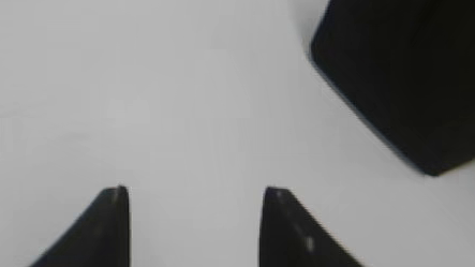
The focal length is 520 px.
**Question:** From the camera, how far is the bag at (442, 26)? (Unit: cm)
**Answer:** 35.5 cm

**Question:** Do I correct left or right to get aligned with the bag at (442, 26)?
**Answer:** Right

